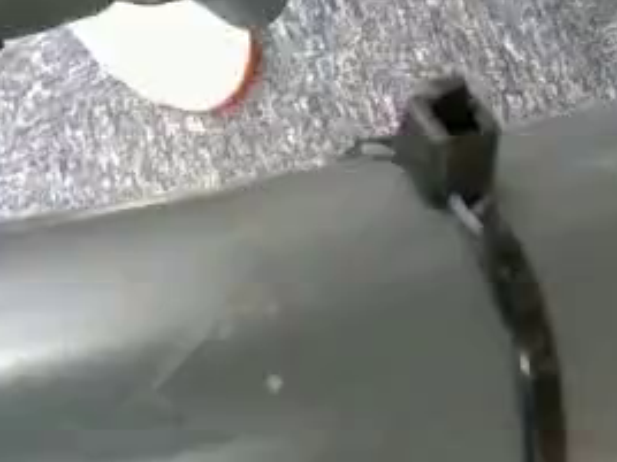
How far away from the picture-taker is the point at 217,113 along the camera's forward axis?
0.835 meters

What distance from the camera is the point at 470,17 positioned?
2.425 ft

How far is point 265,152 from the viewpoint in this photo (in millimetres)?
806

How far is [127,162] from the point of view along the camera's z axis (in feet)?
2.856

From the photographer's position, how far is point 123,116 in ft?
2.893

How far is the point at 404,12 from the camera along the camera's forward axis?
0.767 m
